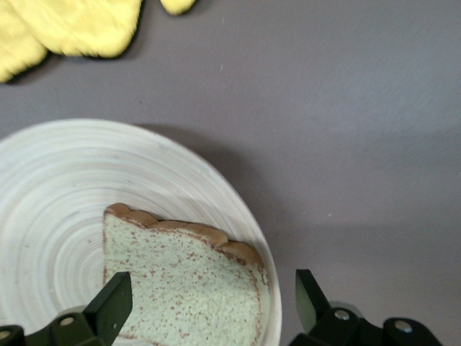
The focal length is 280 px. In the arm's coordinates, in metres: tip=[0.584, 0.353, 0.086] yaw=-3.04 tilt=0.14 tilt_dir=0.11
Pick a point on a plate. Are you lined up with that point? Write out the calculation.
Plate: pixel (50, 202)
Where the gripper would land: (223, 253)
Gap right in the picture: about -0.149 m
Gap up in the picture: about 0.029 m
Picture right, in the arm's axes = (cos(yaw), sin(yaw)) = (cos(-3.04), sin(-3.04)) = (-0.995, -0.101)
Picture up, in the arm's axes = (-sin(yaw), cos(yaw)) = (0.101, -0.995)
Move = gap right * picture right + gap up * picture up = -0.149 * (-0.995, -0.101) + 0.029 * (0.101, -0.995) = (0.151, -0.014) m
New position = tip + move = (0.584, 0.353) + (0.151, -0.014) = (0.735, 0.339) m
Length of the move = sqrt(0.151^2 + (-0.014)^2) = 0.152 m
Lined up (within 0.02 m)? 0.152 >= 0.02, so no
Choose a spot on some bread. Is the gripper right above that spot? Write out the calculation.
Bread: pixel (181, 289)
Where the gripper would land: (223, 253)
Gap right in the picture: about -0.035 m
Gap up in the picture: about -0.034 m
Picture right, in the arm's axes = (cos(yaw), sin(yaw)) = (cos(-3.04), sin(-3.04)) = (-0.995, -0.101)
Picture up, in the arm's axes = (-sin(yaw), cos(yaw)) = (0.101, -0.995)
Move = gap right * picture right + gap up * picture up = -0.035 * (-0.995, -0.101) + (-0.034) * (0.101, -0.995) = (0.031, 0.037) m
New position = tip + move = (0.584, 0.353) + (0.031, 0.037) = (0.615, 0.390) m
Length of the move = sqrt(0.031^2 + 0.037^2) = 0.048 m
Lined up (within 0.02 m)? 0.048 >= 0.02, so no
